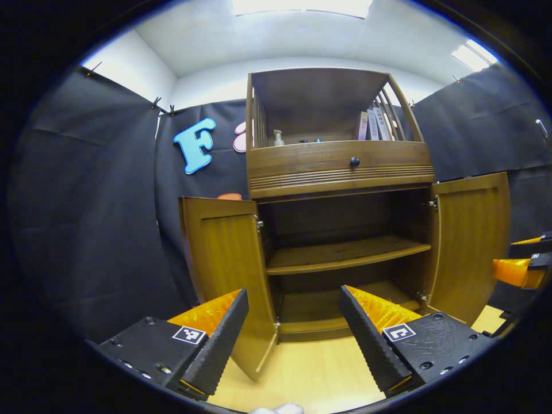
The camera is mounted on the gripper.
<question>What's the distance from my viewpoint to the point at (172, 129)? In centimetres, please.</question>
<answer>85.3 centimetres</answer>
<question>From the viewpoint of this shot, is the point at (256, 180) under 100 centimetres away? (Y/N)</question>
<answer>Y</answer>
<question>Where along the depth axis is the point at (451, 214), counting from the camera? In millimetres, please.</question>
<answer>313 millimetres</answer>
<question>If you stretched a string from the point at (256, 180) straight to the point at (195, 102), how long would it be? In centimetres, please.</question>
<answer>111.1 centimetres</answer>
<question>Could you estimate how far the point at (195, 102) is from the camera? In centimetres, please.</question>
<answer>102.7 centimetres</answer>
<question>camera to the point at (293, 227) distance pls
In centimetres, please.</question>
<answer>77.0 centimetres</answer>
